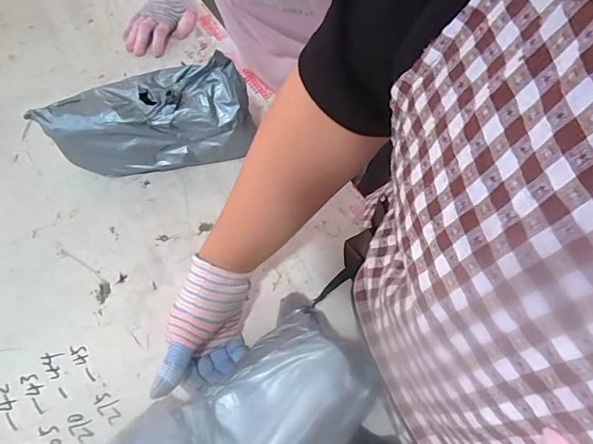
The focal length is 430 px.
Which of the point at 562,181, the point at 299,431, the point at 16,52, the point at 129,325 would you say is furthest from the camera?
the point at 16,52

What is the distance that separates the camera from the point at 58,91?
27.39 inches

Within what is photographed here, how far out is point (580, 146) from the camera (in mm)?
149

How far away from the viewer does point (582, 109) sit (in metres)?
0.149

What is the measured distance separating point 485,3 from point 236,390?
0.354m

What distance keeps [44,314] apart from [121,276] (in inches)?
3.84

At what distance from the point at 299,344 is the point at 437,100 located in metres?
0.271

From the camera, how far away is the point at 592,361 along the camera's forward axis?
0.155m

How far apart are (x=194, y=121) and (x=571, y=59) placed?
1.517ft

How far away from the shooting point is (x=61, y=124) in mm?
532

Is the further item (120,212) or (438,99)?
(120,212)

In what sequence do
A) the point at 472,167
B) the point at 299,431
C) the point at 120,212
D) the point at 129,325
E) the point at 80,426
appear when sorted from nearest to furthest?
the point at 472,167, the point at 299,431, the point at 80,426, the point at 129,325, the point at 120,212

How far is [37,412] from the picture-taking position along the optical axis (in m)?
0.442

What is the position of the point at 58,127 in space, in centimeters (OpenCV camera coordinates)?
(-30.5, -12.1, 53.4)

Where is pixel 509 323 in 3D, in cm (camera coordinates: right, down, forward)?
(8.4, 4.0, 17.9)

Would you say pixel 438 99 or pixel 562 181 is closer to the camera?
pixel 562 181

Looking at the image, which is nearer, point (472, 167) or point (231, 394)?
point (472, 167)

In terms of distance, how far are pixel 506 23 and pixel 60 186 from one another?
0.587m

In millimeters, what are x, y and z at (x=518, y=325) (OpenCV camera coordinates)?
(85, 40, 176)

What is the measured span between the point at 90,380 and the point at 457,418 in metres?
0.388

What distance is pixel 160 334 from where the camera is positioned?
0.491 metres

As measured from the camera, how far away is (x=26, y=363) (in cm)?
46.5

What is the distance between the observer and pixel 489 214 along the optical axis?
0.600 feet
